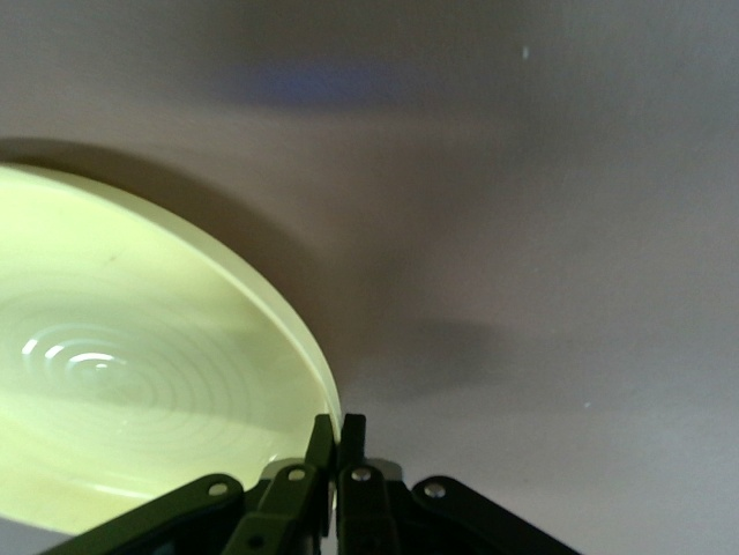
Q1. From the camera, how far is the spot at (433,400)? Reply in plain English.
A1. From where the picture was taken, the spot at (433,400) is about 17.5 cm away.

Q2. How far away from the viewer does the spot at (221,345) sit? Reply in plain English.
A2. In camera coordinates, the spot at (221,345) has a depth of 15.0 cm.

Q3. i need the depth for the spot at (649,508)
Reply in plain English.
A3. The spot at (649,508) is at a depth of 21.4 cm.

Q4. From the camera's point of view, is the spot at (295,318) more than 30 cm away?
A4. No

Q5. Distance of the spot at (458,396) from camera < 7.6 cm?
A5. No

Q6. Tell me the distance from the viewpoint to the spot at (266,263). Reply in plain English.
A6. Seen from the camera, the spot at (266,263) lies at a depth of 14.1 cm.

